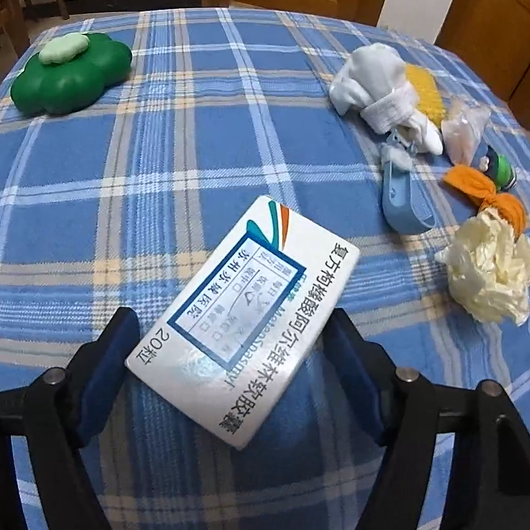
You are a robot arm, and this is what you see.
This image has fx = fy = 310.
Operator: In standard image coordinates, is the x value of the green flower-shaped container @ [66, 87] less than half the image width?
Robot: yes
Operator: If the green flower-shaped container @ [66, 87] were pushed to the left in the image, would it end up nearer the photo's centre?
Robot: no
